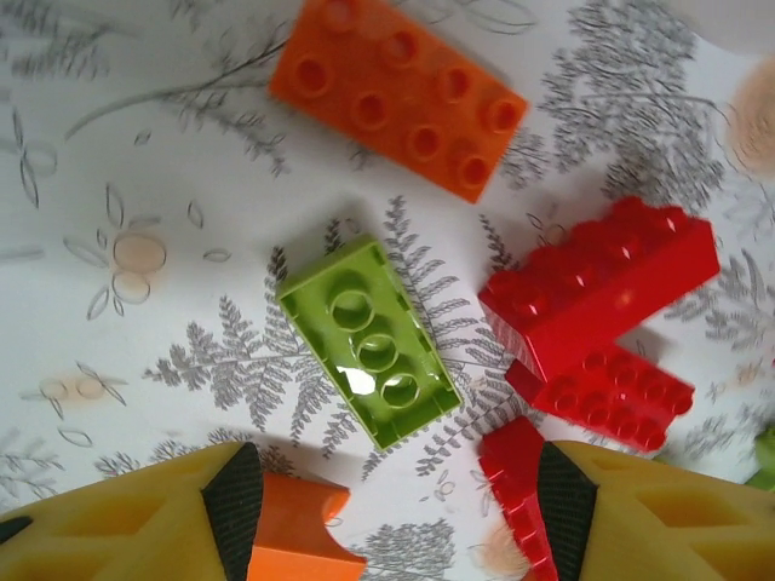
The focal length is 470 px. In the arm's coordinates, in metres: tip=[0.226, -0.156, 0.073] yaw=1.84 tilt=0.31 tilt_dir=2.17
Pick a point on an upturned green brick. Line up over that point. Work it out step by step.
Upturned green brick: at (369, 341)
Where the gripper would land: (347, 349)
Error right in the picture ~ 0.008 m
Error up in the picture ~ 0.001 m
Picture right, in the arm's axes = (cos(yaw), sin(yaw)) = (cos(1.84), sin(1.84)) = (-0.266, 0.964)
Picture up, in the arm's axes = (-sin(yaw), cos(yaw)) = (-0.964, -0.266)
Move = error right * picture right + error up * picture up = 0.008 * (-0.266, 0.964) + 0.001 * (-0.964, -0.266) = (-0.003, 0.007) m
Goal = tip + move = (0.226, -0.156) + (-0.003, 0.007) = (0.223, -0.149) m
Length of the move = sqrt((-0.003)**2 + 0.007**2) = 0.008 m
Lined up already (within 0.02 m)? 0.008 < 0.02, so yes
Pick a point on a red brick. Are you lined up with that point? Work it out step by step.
Red brick: at (515, 484)
Where the gripper would land: (347, 349)
Error right in the picture ~ 0.051 m
Error up in the picture ~ -0.051 m
Picture right, in the arm's axes = (cos(yaw), sin(yaw)) = (cos(1.84), sin(1.84)) = (-0.266, 0.964)
Picture up, in the arm's axes = (-sin(yaw), cos(yaw)) = (-0.964, -0.266)
Move = error right * picture right + error up * picture up = 0.051 * (-0.266, 0.964) + (-0.051) * (-0.964, -0.266) = (0.036, 0.063) m
Goal = tip + move = (0.226, -0.156) + (0.036, 0.063) = (0.262, -0.093) m
Length of the move = sqrt(0.036**2 + 0.063**2) = 0.073 m
Lined up (within 0.02 m)? 0.073 >= 0.02, so no
